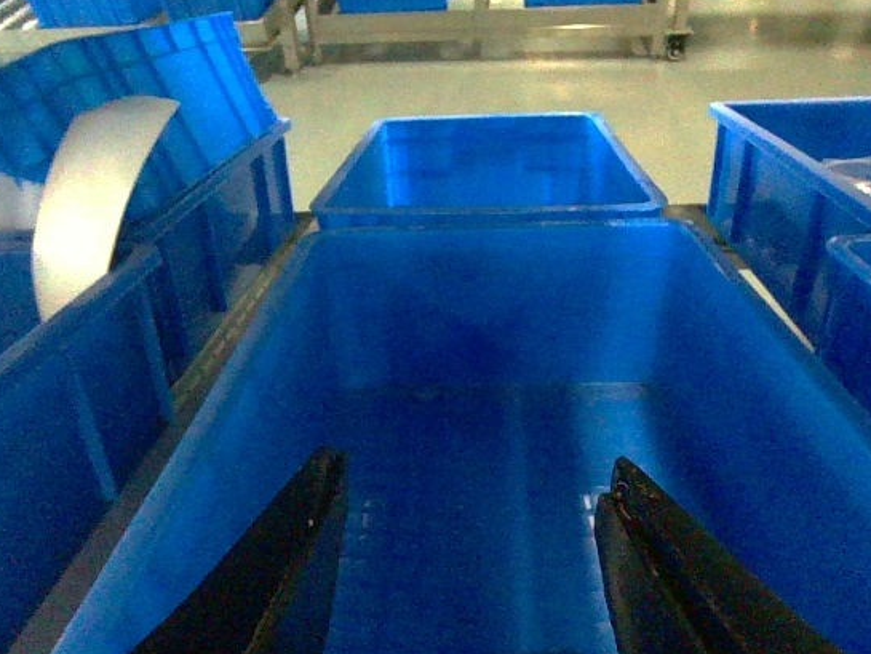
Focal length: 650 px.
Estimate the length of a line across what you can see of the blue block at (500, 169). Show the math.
Real span ~ 31.6 cm
Edge pixels: (335, 175), (638, 165)
Apparent span = sqrt((638 - 335)**2 + (175 - 165)**2) = 303 px
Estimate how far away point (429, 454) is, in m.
0.522
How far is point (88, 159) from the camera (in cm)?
50.4
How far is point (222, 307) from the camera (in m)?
0.722
